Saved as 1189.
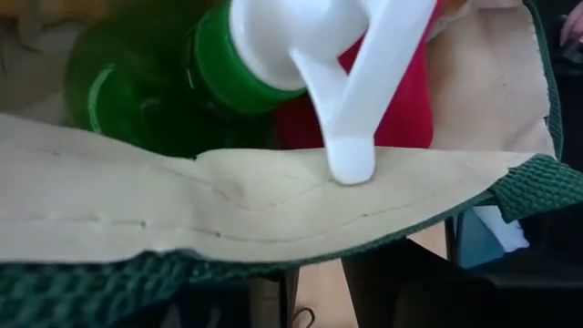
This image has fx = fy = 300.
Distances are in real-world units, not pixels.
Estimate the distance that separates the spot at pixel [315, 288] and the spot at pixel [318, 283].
0.5 centimeters
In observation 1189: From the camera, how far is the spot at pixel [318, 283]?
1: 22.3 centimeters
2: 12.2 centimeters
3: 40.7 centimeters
1
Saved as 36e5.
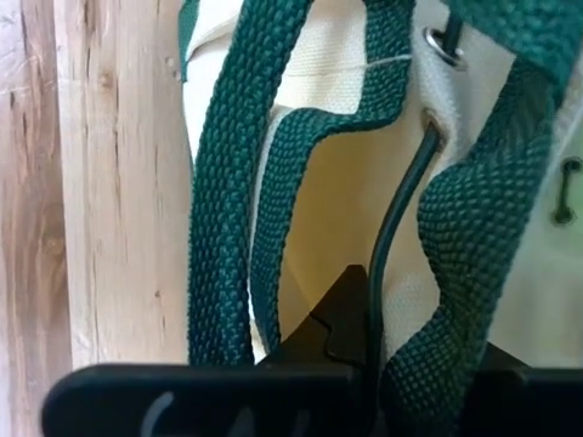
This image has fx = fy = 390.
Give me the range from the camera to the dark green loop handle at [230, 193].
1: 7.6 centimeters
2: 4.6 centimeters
1
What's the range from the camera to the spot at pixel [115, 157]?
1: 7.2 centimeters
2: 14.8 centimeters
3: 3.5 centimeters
2
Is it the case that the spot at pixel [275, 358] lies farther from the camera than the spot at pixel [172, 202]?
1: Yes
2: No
2
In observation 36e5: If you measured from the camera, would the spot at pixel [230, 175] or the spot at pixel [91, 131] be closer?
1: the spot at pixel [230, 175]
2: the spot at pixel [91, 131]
1
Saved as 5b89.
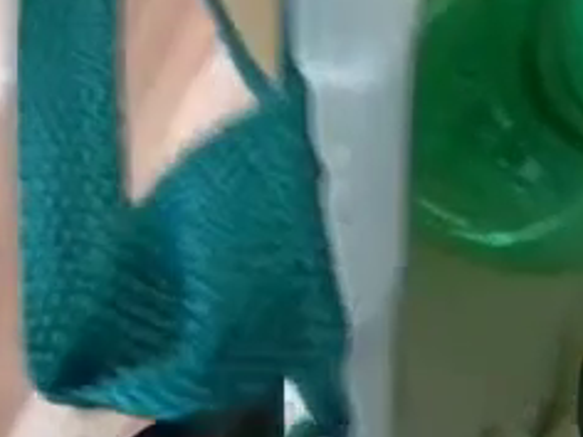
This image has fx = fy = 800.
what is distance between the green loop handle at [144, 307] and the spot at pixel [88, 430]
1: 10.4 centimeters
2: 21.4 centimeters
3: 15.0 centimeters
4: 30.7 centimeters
3
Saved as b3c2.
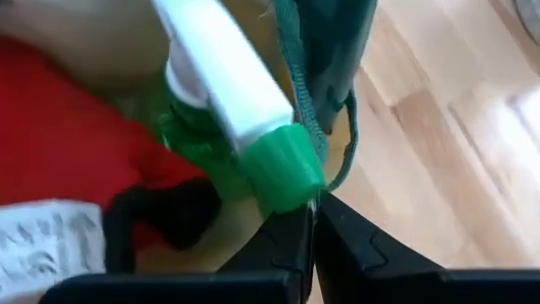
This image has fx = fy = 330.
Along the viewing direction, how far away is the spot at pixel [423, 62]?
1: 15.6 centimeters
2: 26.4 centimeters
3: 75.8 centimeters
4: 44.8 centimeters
2
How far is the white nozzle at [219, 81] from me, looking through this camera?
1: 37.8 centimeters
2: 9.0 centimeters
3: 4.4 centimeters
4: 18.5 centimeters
2
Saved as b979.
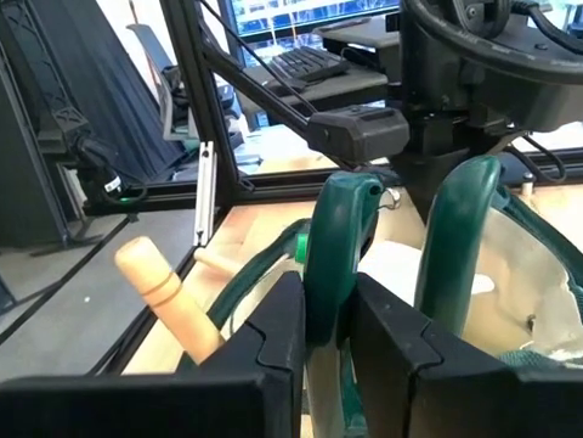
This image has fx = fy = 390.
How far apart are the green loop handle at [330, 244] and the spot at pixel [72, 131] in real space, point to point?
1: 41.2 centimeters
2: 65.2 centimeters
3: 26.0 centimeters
2
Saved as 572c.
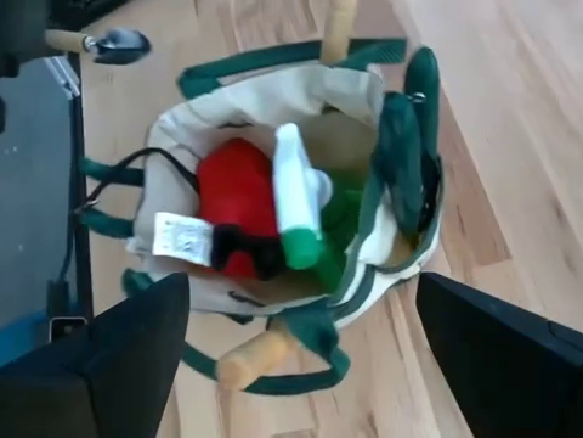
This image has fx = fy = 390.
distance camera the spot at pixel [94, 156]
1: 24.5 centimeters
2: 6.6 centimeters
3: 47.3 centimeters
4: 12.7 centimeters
3
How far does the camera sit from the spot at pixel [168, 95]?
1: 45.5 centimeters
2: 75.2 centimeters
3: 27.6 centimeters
1
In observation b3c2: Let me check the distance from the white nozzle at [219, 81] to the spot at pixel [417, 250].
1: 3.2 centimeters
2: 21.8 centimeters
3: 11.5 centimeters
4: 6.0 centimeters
2
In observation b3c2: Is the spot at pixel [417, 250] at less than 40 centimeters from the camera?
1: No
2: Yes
2
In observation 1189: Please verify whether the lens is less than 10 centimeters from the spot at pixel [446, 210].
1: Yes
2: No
1
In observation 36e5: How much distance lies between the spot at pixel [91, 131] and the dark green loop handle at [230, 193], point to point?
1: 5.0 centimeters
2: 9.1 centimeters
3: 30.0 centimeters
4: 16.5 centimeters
2
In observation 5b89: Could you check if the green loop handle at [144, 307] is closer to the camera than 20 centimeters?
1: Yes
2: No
1
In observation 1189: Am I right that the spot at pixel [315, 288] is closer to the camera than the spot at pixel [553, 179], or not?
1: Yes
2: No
2
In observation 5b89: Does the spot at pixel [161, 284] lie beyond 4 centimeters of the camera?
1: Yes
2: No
1
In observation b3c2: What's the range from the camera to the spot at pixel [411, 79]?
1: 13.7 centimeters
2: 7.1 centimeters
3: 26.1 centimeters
3
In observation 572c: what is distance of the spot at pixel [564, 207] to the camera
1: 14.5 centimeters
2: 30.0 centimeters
2
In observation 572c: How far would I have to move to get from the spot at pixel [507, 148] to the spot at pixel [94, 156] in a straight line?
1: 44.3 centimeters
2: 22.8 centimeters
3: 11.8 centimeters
1
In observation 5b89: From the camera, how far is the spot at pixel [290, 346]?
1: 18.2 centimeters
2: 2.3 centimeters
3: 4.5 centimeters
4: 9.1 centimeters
4
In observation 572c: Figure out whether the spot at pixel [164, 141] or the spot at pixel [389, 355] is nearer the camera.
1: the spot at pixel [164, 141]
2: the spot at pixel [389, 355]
1
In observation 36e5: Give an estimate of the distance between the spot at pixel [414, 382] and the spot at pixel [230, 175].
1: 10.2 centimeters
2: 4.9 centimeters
2
